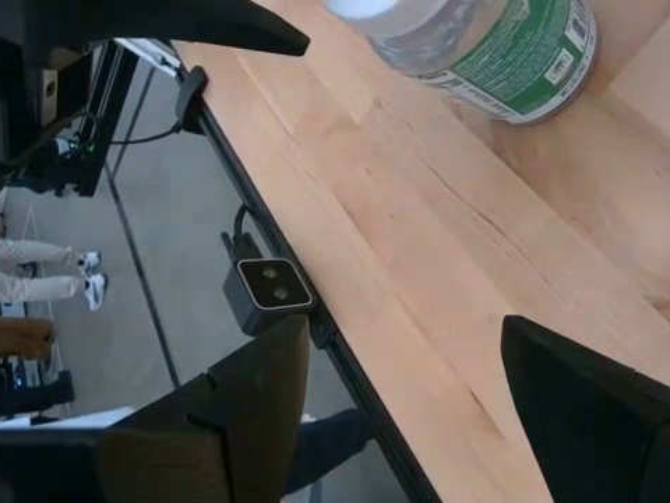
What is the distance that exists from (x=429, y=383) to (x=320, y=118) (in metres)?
0.20

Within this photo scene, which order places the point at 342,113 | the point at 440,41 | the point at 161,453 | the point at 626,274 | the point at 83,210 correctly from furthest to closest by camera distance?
the point at 83,210 → the point at 342,113 → the point at 626,274 → the point at 440,41 → the point at 161,453

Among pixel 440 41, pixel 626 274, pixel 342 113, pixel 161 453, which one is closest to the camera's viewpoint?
pixel 161 453

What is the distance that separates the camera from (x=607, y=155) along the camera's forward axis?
0.612 feet

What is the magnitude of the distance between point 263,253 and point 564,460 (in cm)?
29.6

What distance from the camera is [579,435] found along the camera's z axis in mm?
71

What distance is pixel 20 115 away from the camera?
0.519 ft

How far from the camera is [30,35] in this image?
0.439 ft

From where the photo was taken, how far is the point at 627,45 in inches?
7.18

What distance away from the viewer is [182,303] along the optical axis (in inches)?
87.36

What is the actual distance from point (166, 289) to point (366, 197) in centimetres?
223.5

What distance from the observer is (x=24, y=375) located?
3.75 m

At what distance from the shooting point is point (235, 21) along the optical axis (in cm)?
14.3

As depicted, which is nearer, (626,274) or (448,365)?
(626,274)

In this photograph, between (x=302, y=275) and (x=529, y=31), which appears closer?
(x=529, y=31)

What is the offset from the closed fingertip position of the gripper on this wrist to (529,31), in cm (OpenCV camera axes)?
(4.7, -9.3, 3.9)

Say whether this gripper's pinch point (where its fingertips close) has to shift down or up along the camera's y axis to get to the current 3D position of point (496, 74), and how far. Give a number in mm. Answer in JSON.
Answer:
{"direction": "up", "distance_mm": 83}

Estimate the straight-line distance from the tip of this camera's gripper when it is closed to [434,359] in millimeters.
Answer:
150

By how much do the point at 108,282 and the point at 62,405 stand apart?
1182 mm

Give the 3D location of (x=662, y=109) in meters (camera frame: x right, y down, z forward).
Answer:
(0.132, -0.057, 0.172)

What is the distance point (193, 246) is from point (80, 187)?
4.914 feet

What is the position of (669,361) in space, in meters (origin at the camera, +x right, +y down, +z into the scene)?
(0.132, 0.043, 0.167)

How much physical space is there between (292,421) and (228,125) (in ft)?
1.22

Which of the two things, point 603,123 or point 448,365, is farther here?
point 448,365

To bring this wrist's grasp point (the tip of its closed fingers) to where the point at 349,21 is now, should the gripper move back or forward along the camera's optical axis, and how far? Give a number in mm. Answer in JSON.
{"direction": "forward", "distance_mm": 33}

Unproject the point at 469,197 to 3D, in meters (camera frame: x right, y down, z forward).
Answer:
(0.071, -0.028, 0.235)

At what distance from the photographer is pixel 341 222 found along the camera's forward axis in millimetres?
306
